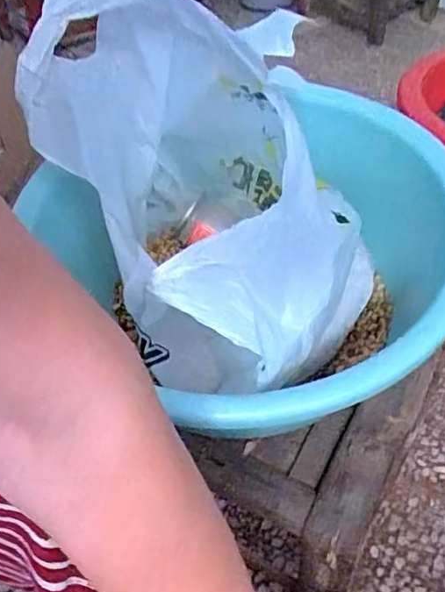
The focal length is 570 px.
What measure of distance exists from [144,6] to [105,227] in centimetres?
17.1

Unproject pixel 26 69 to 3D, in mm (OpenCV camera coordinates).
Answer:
(-150, -172, 444)

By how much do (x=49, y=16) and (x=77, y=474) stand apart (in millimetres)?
357

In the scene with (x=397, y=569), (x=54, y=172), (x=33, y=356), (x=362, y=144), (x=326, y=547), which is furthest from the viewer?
(x=397, y=569)

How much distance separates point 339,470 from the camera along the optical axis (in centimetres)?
47.5

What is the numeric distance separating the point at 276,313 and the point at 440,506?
19.66 inches

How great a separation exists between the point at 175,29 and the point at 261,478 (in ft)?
1.247

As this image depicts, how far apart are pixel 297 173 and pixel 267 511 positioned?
1.077 feet

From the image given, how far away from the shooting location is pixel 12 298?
0.748 feet

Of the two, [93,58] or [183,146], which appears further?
[183,146]

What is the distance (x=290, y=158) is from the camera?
1.867ft

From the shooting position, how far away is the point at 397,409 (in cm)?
49.7

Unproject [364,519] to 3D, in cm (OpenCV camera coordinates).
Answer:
(11.2, 17.7, 43.8)

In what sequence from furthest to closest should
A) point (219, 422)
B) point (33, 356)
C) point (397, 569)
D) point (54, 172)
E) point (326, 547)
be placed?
point (397, 569) > point (54, 172) > point (326, 547) > point (219, 422) > point (33, 356)

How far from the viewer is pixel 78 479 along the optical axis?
24.6 centimetres

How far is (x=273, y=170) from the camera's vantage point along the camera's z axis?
1.929ft

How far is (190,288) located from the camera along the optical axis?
1.241 feet

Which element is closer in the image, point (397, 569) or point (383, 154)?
point (383, 154)

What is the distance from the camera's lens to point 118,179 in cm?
49.8

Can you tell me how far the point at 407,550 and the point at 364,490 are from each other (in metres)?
0.322

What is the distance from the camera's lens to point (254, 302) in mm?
398

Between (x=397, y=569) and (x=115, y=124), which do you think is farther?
(x=397, y=569)

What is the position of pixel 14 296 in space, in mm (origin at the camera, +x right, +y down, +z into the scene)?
(-85, 0, 228)
